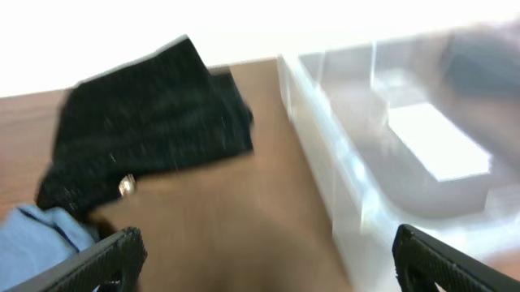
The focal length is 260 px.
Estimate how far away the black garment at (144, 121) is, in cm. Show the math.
Physical span ≈ 26.1 cm
Opposite edges: (52, 157), (235, 87)
Span in pixels = √((235 − 52)² + (157 − 87)²) = 196 px
Depth = focal length × physical span ÷ span in pixels = 260 × 26.1 ÷ 196 = 34.6 cm
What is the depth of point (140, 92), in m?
0.395
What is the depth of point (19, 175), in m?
0.363
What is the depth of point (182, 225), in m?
0.289
